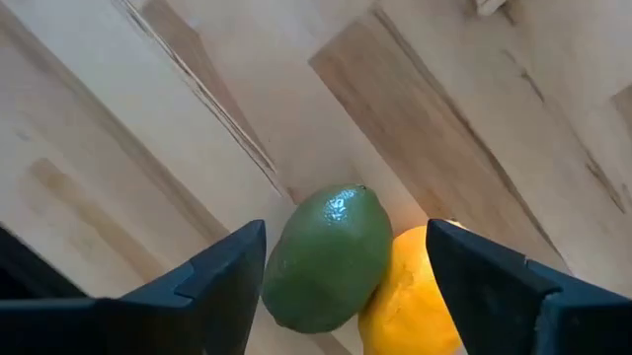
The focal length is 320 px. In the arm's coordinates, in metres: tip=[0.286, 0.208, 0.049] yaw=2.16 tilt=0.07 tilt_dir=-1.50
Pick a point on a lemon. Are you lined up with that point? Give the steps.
Lemon: pixel (410, 297)
Going straight down, the gripper lands at: (351, 201)
Error right in the picture ≈ 0.027 m
Error up in the picture ≈ -0.039 m
Picture right, in the arm's axes = (cos(yaw), sin(yaw)) = (cos(2.16), sin(2.16)) = (-0.556, 0.831)
Picture up, in the arm's axes = (-sin(yaw), cos(yaw)) = (-0.831, -0.556)
Move = error right · picture right + error up · picture up = 0.027 · (-0.556, 0.831) + (-0.039) · (-0.831, -0.556) = (0.017, 0.044) m
Target = tip + move = (0.286, 0.208) + (0.017, 0.044) = (0.303, 0.252) m
Distance to move = √(0.017² + 0.044²) = 0.047 m
Lined up (within 0.02 m)? 0.047 ≥ 0.02, so no
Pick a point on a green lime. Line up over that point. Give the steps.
Green lime: pixel (326, 258)
Going straight down, the gripper lands at: (351, 201)
Error right in the picture ≈ -0.009 m
Error up in the picture ≈ -0.018 m
Picture right, in the arm's axes = (cos(yaw), sin(yaw)) = (cos(2.16), sin(2.16)) = (-0.556, 0.831)
Picture up, in the arm's axes = (-sin(yaw), cos(yaw)) = (-0.831, -0.556)
Move = error right · picture right + error up · picture up = -0.009 · (-0.556, 0.831) + (-0.018) · (-0.831, -0.556) = (0.020, 0.003) m
Target = tip + move = (0.286, 0.208) + (0.020, 0.003) = (0.306, 0.211) m
Distance to move = √(0.020² + 0.003²) = 0.02022 m
Already lined up (within 0.02 m)? 0.02022 ≥ 0.02, so no
